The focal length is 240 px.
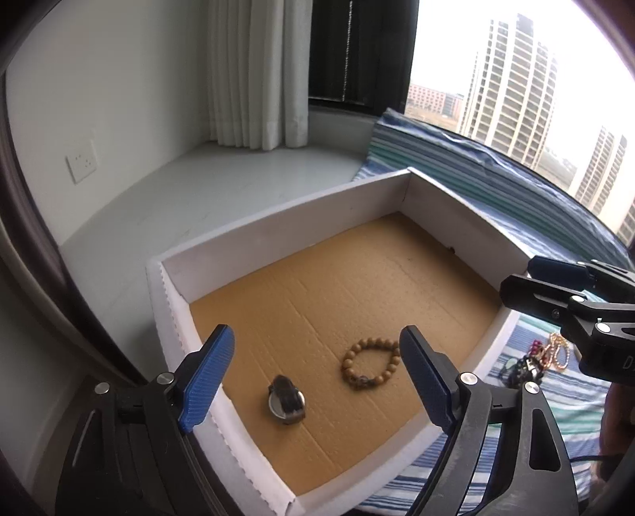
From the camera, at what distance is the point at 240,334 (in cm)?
29.7

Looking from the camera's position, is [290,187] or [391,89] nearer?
[290,187]

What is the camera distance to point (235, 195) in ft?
1.749

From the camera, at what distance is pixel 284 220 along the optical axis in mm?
336

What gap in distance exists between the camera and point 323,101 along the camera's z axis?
0.770 m

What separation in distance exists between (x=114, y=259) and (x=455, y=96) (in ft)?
3.469

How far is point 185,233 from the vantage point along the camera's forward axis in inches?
17.15

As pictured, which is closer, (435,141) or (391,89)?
(435,141)

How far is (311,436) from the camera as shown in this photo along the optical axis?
0.215 m

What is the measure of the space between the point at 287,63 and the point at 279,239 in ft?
1.895

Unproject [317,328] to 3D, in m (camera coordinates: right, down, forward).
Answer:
(0.003, 0.085, 0.310)

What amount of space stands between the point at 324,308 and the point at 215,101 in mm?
771

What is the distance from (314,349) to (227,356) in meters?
0.200

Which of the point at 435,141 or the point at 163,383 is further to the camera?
the point at 435,141

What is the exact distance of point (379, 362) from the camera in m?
0.278

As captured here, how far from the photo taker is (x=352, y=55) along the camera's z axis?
2.007 ft

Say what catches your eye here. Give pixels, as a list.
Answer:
- pale window ledge (206, 187)

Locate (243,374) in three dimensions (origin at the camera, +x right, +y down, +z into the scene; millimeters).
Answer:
(-85, 132, 260)
